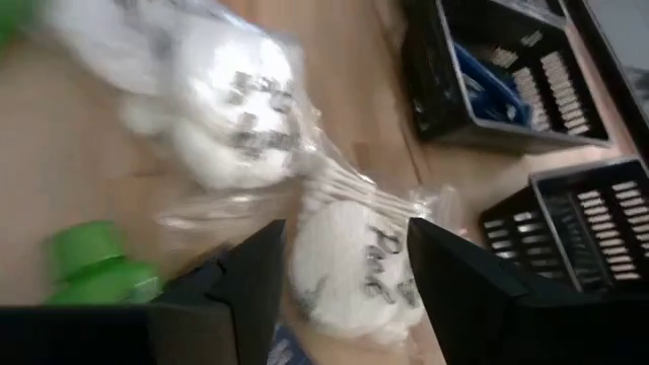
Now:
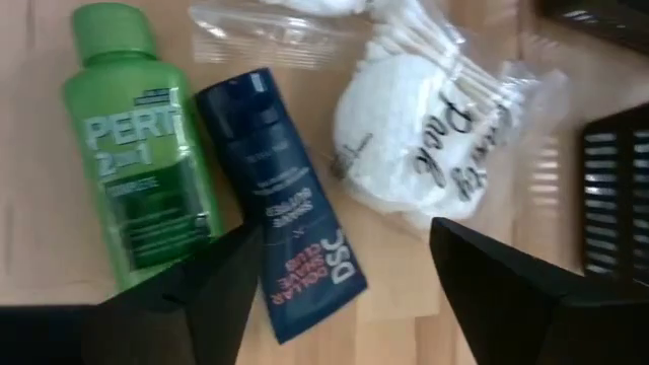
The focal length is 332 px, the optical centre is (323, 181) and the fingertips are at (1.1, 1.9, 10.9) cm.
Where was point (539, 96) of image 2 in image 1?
[442, 206]
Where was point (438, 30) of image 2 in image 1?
[356, 178]
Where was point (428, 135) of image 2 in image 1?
[371, 262]
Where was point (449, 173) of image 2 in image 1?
[396, 290]
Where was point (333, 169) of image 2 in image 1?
[300, 313]
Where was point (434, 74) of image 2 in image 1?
[362, 212]
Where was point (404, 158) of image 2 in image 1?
[356, 288]
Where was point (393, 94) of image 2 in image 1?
[335, 236]
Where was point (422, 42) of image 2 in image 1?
[346, 188]
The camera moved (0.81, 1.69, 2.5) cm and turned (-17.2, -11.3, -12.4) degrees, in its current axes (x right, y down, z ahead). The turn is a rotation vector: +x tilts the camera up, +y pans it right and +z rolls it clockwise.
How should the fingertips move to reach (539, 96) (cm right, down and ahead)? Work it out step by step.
Match in image 1: (442, 206)
Lens distortion: small
Without the rotation = (442, 206) rotated by (17.2, 11.3, 12.4) degrees = (526, 139)
Disparity in y = 139 - 96 = 43 px
Pixels from centre = 139 - 181 = -42 px
Depth = (focal length * move down - pixels from centre * move ahead) / disparity = (332 * 1.69 - (-42) * 2.5) / 43 = (561.08 - (-105)) / 43 = 666.08 / 43 = 15.5 cm
Right of the camera: about 10.3 cm
Down from the camera: about -4.0 cm
From the fingertips = (right, down, depth) - fingertips = (10.3, -4.0, 15.5) - (1.1, 1.9, 10.9) = (9.2, -5.9, 4.6) cm
Between the fingers? no
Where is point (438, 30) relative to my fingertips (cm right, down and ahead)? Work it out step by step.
Match in image 1: (356, 178)
Lens distortion: small
Without the rotation = (356, 178) rotated by (17.2, 11.3, 12.4) degrees = (439, 89)
Disparity in y = 89 - 30 = 59 px
Pixels from centre = 89 - 181 = -92 px
Depth = (focal length * move down - pixels from centre * move ahead) / disparity = (332 * 1.69 - (-92) * 2.5) / 59 = (561.08 - (-230)) / 59 = 791.08 / 59 = 13.4 cm
Right of the camera = (x - centre x) * depth / focal length = (438 - 323) * 13.4 / 332 = 4.6 cm
Down from the camera = (y - centre y) * depth / focal length = (30 - 181) * 13.4 / 332 = -6.1 cm
From the fingertips = (right, down, depth) - fingertips = (4.6, -6.1, 13.4) - (1.1, 1.9, 10.9) = (3.5, -8.0, 2.5) cm
Between the fingers? no
